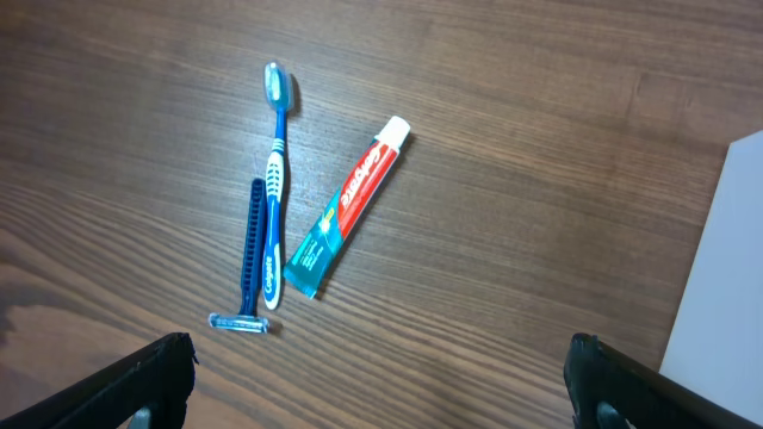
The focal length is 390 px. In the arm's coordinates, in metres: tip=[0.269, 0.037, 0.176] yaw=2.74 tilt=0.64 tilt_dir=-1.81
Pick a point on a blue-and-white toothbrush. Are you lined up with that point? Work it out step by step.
Blue-and-white toothbrush: pixel (277, 81)
Spot straight below the gripper: (409, 306)
Gap right in the image ~ -0.100 m
Gap up in the image ~ 0.167 m
Image right, in the arm's axes = (cos(yaw), sin(yaw)) = (cos(2.74), sin(2.74)) = (-0.920, 0.391)
Image up, in the arm's axes = (-sin(yaw), cos(yaw)) = (-0.391, -0.920)
Move = gap right * image right + gap up * image up = -0.100 * (-0.920, 0.391) + 0.167 * (-0.391, -0.920) = (0.027, -0.193) m
New position = tip + move = (0.269, 0.037) + (0.027, -0.193) = (0.296, -0.156) m
Distance to move = sqrt(0.027**2 + (-0.193)**2) = 0.195 m
Lined up (within 0.02 m)? 0.195 >= 0.02, so no
